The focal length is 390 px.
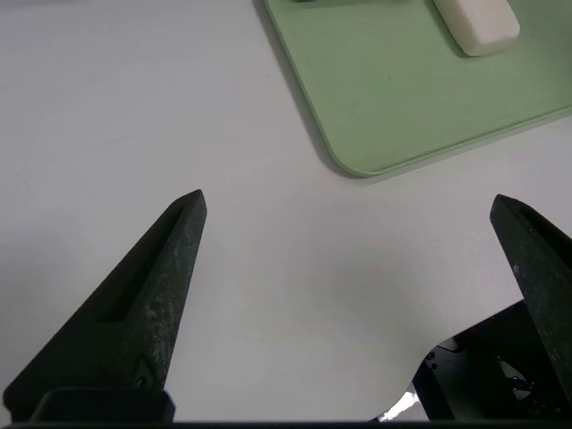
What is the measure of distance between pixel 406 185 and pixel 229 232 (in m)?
0.154

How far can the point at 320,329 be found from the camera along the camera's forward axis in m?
0.283

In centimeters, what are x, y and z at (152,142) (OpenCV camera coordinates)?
(-10.1, -5.5, 30.3)

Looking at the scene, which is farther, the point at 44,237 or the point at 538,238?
the point at 44,237

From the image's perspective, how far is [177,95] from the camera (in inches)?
12.44

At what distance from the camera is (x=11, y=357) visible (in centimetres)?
25.3

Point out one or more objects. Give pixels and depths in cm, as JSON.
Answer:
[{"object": "tray", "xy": [413, 118], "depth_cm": 34.1}]

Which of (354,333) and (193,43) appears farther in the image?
(193,43)

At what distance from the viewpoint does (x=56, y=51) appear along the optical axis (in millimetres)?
311

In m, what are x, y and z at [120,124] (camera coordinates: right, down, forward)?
(-0.125, -0.068, 0.303)

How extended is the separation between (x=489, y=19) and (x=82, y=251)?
1.324 feet

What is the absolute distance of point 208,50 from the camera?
331 mm

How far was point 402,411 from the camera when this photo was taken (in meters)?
0.278

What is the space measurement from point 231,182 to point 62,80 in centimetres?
14.9

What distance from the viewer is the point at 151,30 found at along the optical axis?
12.92 inches

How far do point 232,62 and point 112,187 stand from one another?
0.142 m

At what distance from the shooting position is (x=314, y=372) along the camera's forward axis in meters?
0.275

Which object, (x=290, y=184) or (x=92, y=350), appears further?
(x=290, y=184)
